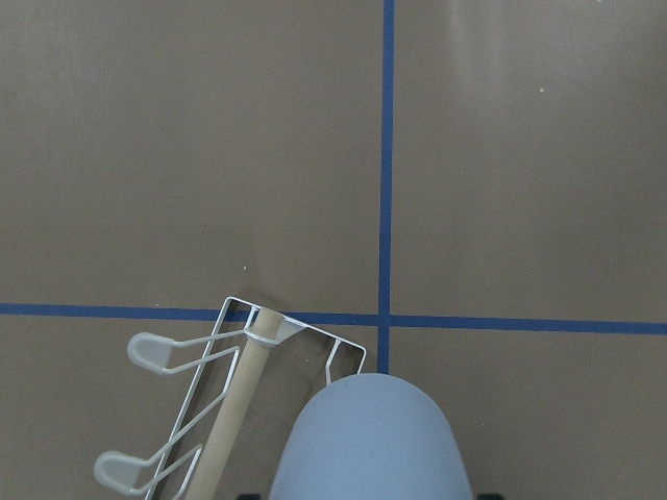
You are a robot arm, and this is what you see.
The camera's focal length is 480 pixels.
Need depth of pixel (7,105) from the camera. Around 471 mm.
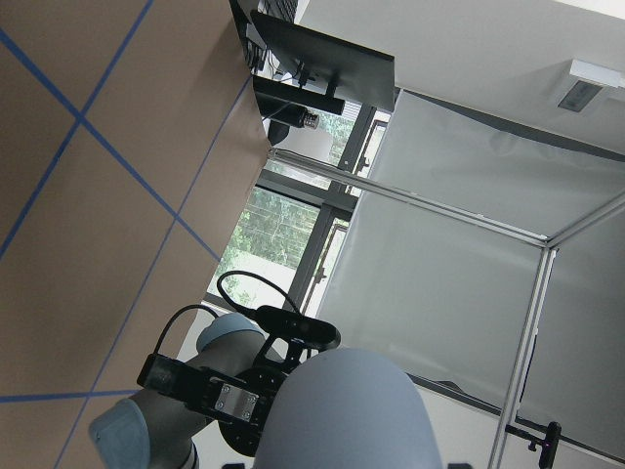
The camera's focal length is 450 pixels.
Need depth of pixel (164,188) from the camera. Around 915 mm.
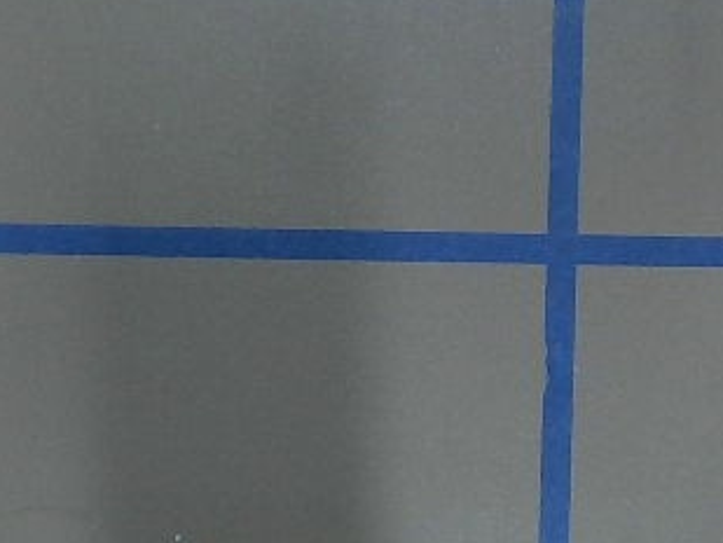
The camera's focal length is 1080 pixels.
Need depth of pixel (506,235) from the camera. Around 355 mm.
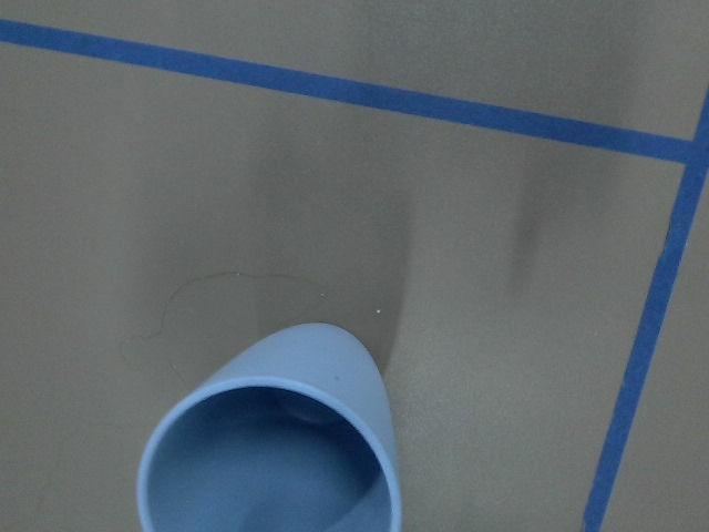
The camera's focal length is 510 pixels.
Need depth of pixel (243,381) from the camera. Around 144 mm.
